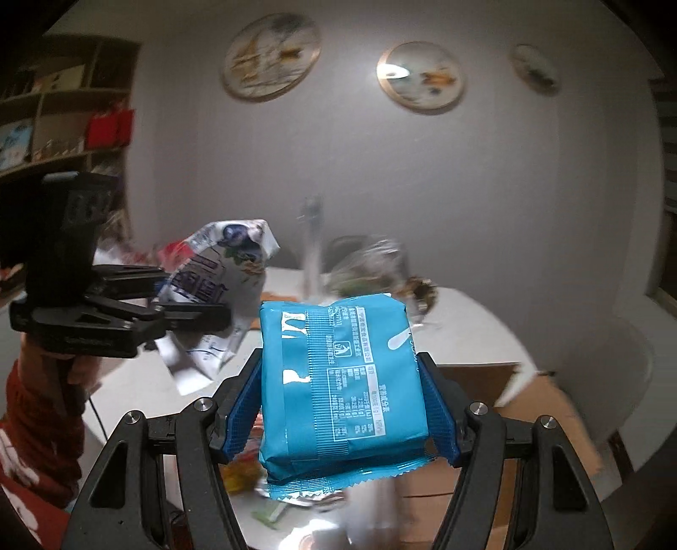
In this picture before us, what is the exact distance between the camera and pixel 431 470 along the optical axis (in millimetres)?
275

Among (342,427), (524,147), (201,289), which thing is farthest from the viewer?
(524,147)

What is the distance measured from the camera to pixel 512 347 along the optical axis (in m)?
0.525

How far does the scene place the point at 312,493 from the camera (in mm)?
74

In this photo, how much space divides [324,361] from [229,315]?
0.091 meters

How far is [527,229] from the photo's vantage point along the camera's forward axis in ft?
3.394

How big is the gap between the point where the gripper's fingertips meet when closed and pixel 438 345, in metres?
0.493

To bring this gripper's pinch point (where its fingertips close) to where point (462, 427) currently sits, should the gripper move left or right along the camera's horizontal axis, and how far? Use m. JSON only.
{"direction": "right", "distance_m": 0.037}

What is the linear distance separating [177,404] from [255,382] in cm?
39.5

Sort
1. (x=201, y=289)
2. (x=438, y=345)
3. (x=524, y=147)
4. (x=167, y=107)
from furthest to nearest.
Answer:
1. (x=167, y=107)
2. (x=524, y=147)
3. (x=438, y=345)
4. (x=201, y=289)

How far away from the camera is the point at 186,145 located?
1.214 meters

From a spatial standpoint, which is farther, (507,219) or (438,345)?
(507,219)

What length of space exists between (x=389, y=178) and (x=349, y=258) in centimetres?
62.2

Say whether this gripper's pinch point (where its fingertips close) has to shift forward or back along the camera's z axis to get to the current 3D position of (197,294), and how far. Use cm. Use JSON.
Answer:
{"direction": "forward", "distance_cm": 2.1}

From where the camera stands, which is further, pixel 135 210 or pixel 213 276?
pixel 135 210

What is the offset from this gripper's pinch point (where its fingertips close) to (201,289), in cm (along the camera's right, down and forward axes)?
(-8.8, -3.6, 2.2)

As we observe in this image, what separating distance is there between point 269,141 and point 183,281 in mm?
1268

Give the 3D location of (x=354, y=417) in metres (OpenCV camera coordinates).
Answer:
(0.006, 0.046, 0.085)

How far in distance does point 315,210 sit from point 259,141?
2.783 ft

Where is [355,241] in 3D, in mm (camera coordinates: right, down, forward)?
(84, -216, 1187)

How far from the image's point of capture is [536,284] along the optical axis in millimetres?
1119

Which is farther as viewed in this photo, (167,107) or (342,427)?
(167,107)

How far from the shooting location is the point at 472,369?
23.0cm

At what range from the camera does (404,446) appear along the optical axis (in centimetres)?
8.3

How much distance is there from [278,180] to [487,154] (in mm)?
1040

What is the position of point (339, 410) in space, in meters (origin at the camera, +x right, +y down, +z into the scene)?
(0.001, 0.043, 0.086)

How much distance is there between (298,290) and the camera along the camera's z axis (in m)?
0.795
